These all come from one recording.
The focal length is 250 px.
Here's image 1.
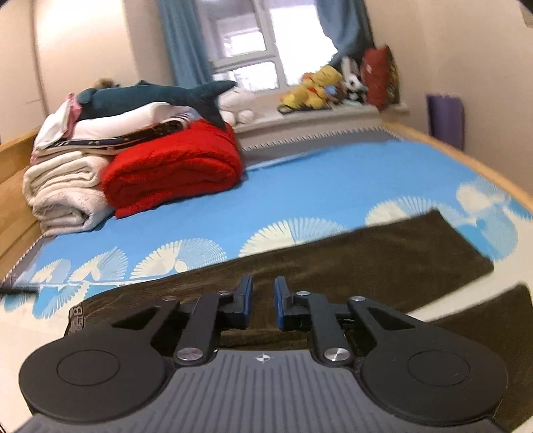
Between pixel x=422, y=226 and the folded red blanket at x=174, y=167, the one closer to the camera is pixel x=422, y=226.
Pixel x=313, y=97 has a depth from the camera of 137.9 centimetres.
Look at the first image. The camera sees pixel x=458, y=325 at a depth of 27.4 centimetres.
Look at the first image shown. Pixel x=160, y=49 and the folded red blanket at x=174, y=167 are 136.4 centimetres apart.
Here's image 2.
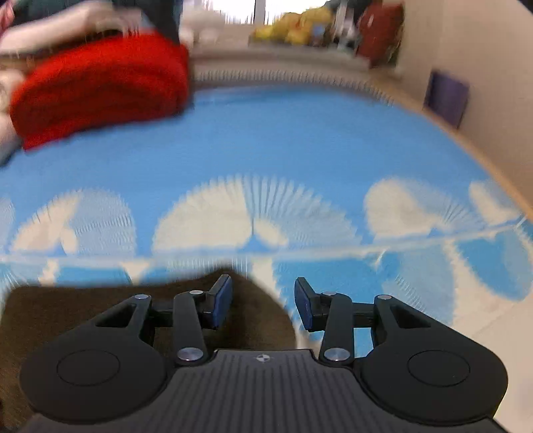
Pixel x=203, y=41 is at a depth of 90.0 centimetres.
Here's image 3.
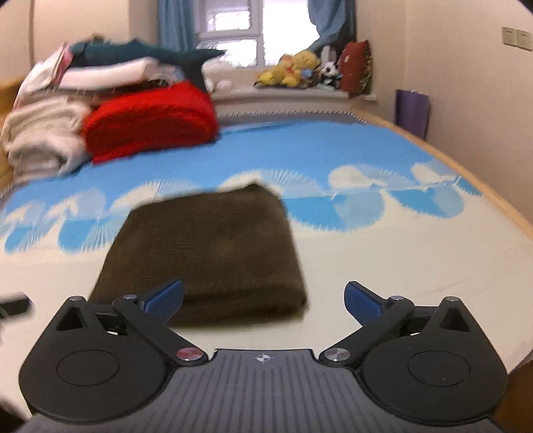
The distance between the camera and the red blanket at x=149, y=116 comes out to 83.4 centimetres.
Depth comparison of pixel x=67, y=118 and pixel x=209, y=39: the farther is pixel x=209, y=39.
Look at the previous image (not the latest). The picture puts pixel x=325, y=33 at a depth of 102.3 centimetres.
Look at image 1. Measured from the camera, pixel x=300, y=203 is 72.8 centimetres away.
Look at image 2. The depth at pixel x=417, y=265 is 30.9 centimetres.
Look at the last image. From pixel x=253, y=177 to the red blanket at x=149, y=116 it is 52.7 centimetres.
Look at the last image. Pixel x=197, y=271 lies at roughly 35.4 centimetres from the camera.
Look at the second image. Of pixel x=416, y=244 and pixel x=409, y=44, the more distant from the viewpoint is pixel x=409, y=44.
